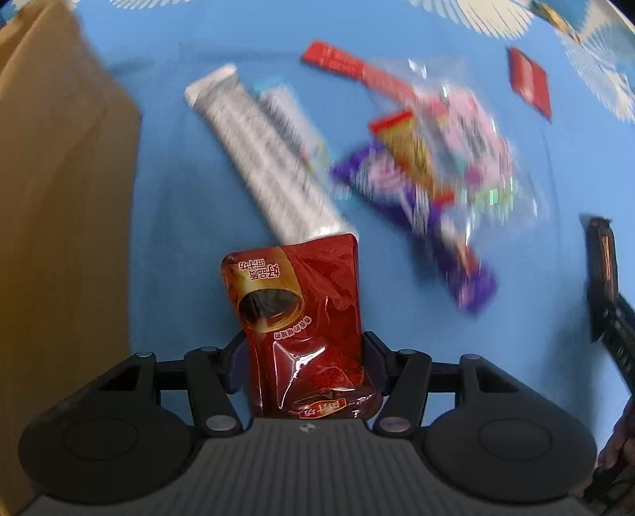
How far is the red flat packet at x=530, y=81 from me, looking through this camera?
20.3 cm
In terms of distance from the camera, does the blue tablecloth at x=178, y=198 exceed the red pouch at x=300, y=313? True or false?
true
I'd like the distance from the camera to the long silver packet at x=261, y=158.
17.5 cm
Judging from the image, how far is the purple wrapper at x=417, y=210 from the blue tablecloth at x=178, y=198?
15.4 cm
